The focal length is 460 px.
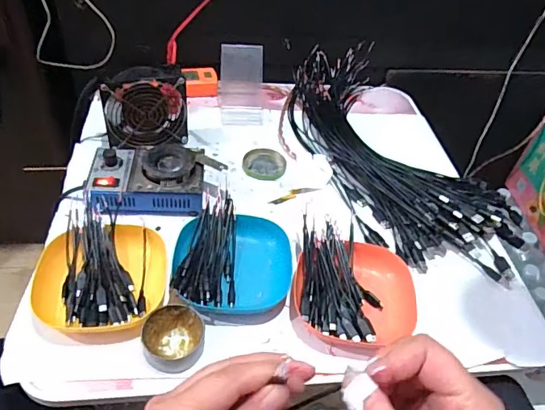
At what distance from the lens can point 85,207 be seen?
21.91 inches

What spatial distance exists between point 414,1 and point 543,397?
29.38 inches

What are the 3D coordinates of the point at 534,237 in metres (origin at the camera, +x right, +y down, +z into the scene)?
(0.600, 0.075, 1.047)

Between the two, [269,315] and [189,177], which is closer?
[269,315]

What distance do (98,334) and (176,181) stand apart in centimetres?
21.5

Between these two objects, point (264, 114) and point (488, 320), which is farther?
point (264, 114)

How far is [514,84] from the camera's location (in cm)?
96.7

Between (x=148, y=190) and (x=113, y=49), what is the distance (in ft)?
1.031

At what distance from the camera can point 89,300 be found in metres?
0.493

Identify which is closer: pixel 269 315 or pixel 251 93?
pixel 269 315

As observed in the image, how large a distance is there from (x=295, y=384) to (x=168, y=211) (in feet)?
1.231

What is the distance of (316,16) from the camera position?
81.9cm

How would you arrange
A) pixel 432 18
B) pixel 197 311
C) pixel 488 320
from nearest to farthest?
pixel 197 311, pixel 488 320, pixel 432 18

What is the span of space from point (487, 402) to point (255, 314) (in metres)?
0.316

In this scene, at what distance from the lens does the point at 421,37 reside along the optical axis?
0.864 meters

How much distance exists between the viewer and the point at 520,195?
111.6cm

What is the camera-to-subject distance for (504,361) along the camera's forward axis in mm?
509

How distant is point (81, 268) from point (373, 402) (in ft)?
1.291

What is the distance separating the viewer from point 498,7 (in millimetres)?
830

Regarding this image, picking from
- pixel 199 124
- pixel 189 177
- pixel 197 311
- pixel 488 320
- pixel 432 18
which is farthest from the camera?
pixel 432 18

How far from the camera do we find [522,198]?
1108mm

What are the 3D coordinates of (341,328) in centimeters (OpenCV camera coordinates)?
(7.4, 13.3, 49.0)

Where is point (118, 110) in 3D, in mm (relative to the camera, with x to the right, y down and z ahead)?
(-222, -137, 660)
